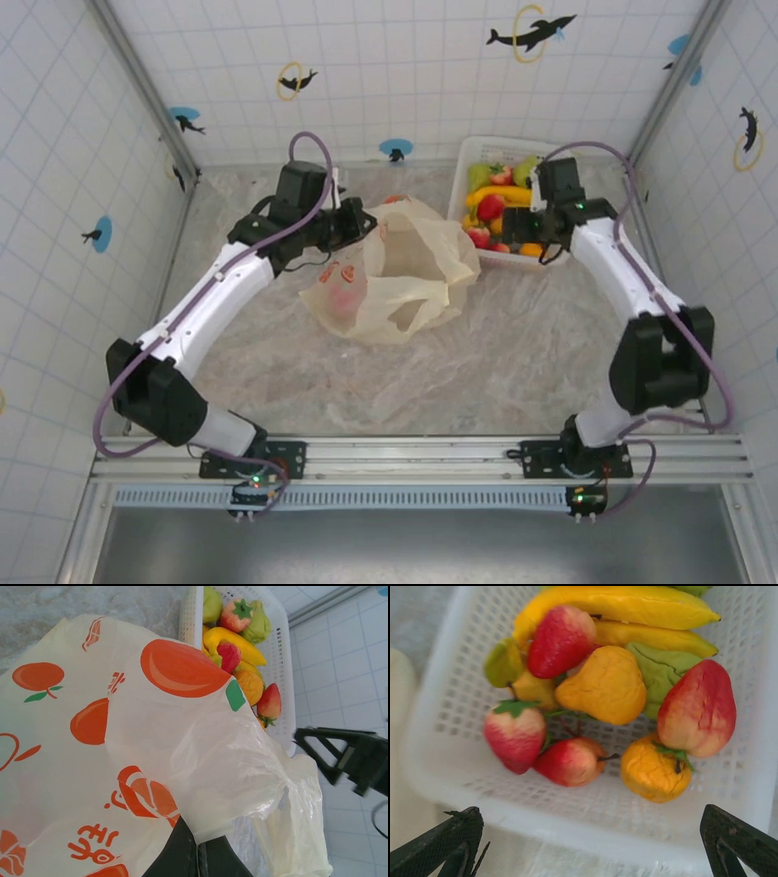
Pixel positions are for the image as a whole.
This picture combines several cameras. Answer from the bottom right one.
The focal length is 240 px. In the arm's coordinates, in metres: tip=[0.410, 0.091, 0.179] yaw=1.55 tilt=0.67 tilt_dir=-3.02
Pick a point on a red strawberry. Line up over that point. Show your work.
Red strawberry: at (516, 734)
Going straight down, the gripper lands at: (605, 799)
Offset right in the picture ≈ -0.071 m
Offset up in the picture ≈ 0.053 m
Picture right, in the arm's axes = (cos(yaw), sin(yaw)) = (cos(1.55), sin(1.55)) = (0.021, 1.000)
Picture up, in the arm's axes = (-sin(yaw), cos(yaw)) = (-1.000, 0.021)
Move = offset right × picture right + offset up × picture up = -0.071 × (0.021, 1.000) + 0.053 × (-1.000, 0.021) = (-0.054, -0.070) m
Goal = tip + move = (0.410, 0.091) + (-0.054, -0.070) = (0.356, 0.021) m
Distance to move = √((-0.054)² + (-0.070)²) = 0.088 m
Lined up already (within 0.02 m)? 0.088 ≥ 0.02, so no
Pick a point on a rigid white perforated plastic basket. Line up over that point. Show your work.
Rigid white perforated plastic basket: at (444, 707)
Going straight down, the gripper lands at: (605, 799)
Offset right in the picture ≈ -0.134 m
Offset up in the picture ≈ 0.076 m
Picture right, in the arm's axes = (cos(yaw), sin(yaw)) = (cos(1.55), sin(1.55)) = (0.021, 1.000)
Picture up, in the arm's axes = (-sin(yaw), cos(yaw)) = (-1.000, 0.021)
Move = offset right × picture right + offset up × picture up = -0.134 × (0.021, 1.000) + 0.076 × (-1.000, 0.021) = (-0.079, -0.132) m
Goal = tip + move = (0.410, 0.091) + (-0.079, -0.132) = (0.331, -0.041) m
Distance to move = √((-0.079)² + (-0.132)²) = 0.154 m
Lined up already (within 0.02 m)? 0.154 ≥ 0.02, so no
